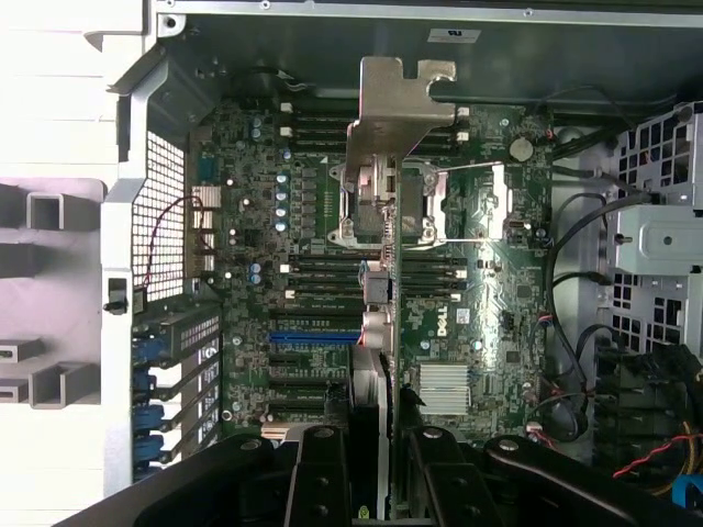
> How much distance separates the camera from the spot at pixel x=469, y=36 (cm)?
I'd estimate 26.2 centimetres.
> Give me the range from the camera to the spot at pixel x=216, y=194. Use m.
It's roughly 0.344 metres from the lens.
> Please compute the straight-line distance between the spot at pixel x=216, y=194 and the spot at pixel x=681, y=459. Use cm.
They're about 39.1 centimetres apart.
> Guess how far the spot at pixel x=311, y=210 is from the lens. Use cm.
Approximately 37.2 centimetres.
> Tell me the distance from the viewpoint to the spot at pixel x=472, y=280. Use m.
Approximately 0.375 metres.
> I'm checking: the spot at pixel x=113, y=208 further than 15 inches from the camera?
no
